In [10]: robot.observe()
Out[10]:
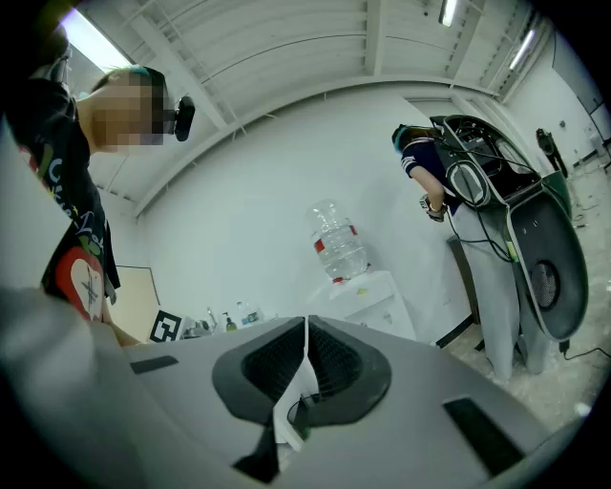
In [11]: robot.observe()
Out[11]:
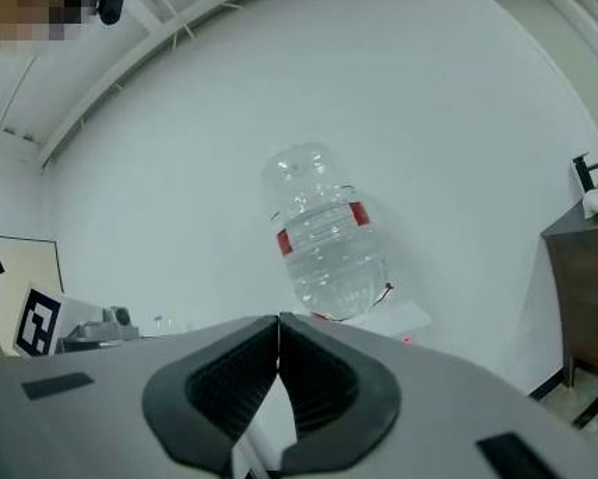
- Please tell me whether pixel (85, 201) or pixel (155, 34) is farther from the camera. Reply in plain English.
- Pixel (85, 201), I'd say.
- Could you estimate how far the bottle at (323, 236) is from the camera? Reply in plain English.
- Its depth is about 46.9 cm.
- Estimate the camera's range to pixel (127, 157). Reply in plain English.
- Close to 97.5 cm.
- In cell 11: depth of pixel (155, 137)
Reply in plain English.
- That's 93.0 cm.
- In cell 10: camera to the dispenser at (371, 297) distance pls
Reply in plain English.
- It's 58.3 cm away.
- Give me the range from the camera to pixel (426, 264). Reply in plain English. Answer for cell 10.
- Close to 84.3 cm.
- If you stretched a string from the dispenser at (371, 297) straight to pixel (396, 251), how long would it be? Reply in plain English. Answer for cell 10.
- Around 49.1 cm, point to point.
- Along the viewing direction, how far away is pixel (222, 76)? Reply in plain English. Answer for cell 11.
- Maybe 86.1 cm.
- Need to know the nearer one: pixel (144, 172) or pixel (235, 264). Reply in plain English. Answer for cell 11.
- I'd say pixel (235, 264).
